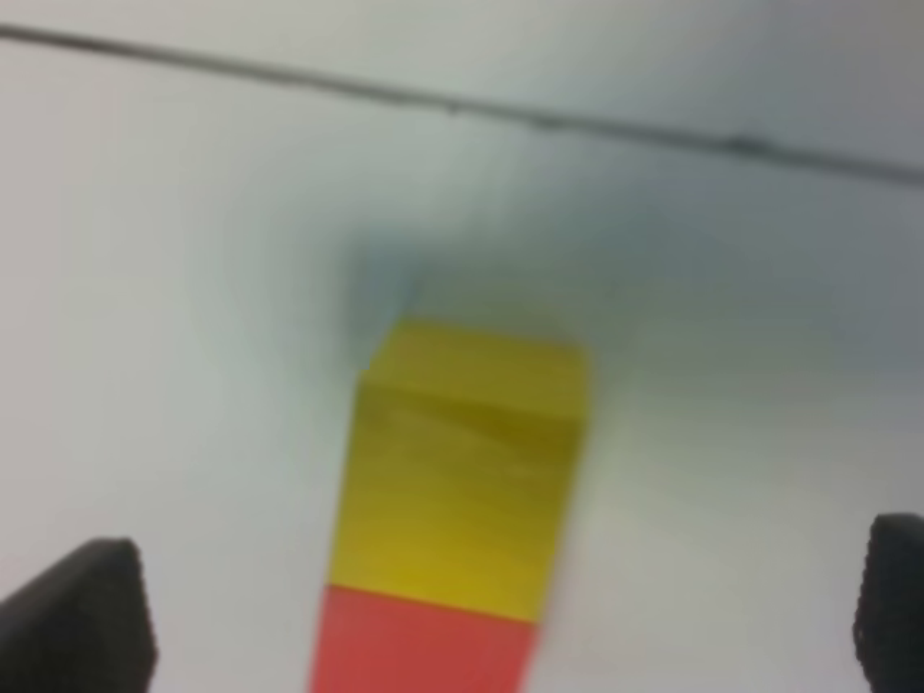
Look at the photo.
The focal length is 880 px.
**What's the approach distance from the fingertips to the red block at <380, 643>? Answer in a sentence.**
The approach depth from the fingertips to the red block at <380, 643> is about 30 mm.

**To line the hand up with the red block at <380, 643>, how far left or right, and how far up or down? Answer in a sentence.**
You point straight at the red block at <380, 643> after moving 17 mm left and 39 mm down.

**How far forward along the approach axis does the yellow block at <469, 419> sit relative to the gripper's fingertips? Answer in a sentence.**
The along-axis distance from the fingertips to the yellow block at <469, 419> works out to 33 mm.

